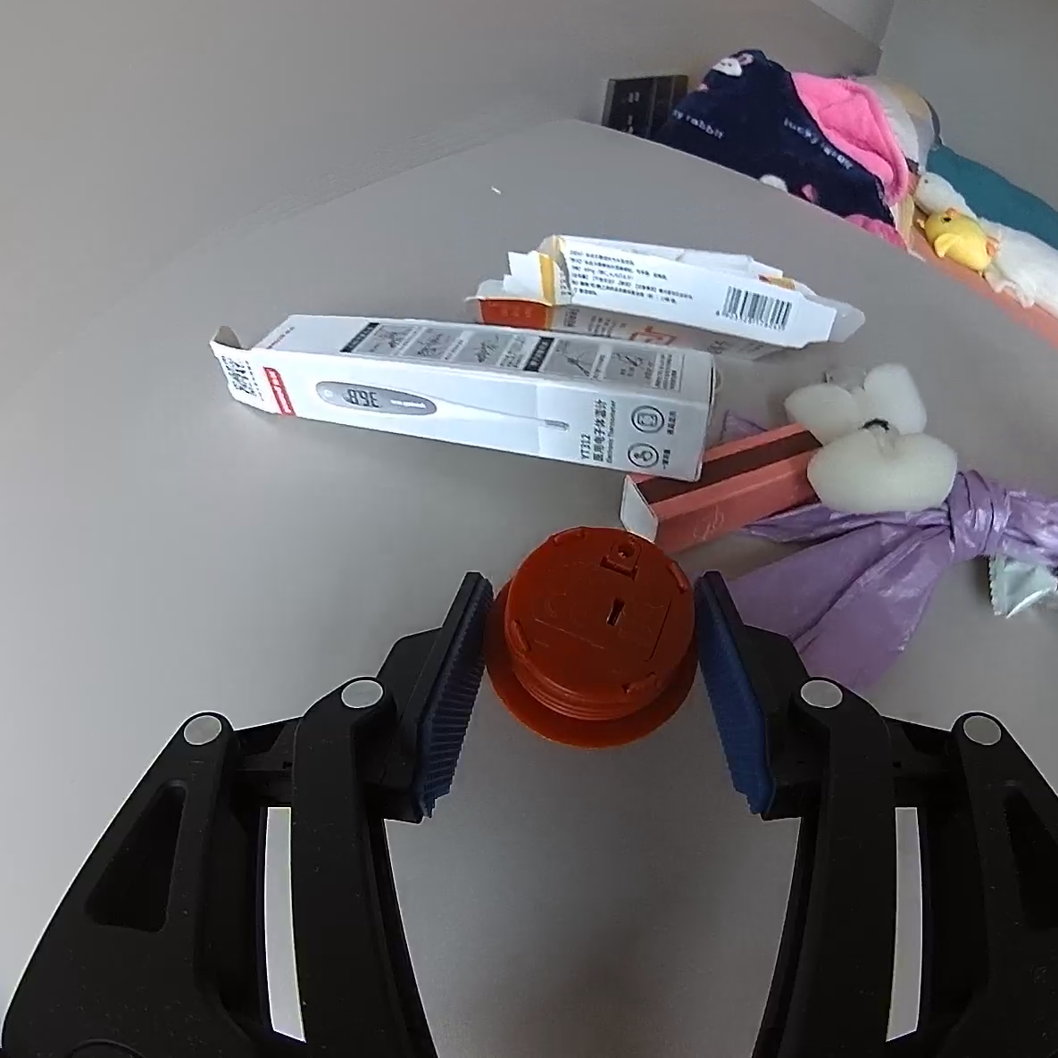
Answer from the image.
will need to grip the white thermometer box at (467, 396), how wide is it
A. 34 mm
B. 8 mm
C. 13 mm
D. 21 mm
A
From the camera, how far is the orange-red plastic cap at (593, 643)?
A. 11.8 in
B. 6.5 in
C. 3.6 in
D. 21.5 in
C
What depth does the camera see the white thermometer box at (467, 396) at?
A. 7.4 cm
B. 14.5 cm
B
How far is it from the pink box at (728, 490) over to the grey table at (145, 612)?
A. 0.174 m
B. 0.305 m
A
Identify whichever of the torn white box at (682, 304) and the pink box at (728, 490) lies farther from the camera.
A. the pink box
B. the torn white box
B
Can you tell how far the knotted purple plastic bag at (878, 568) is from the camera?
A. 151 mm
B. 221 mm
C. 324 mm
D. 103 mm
A
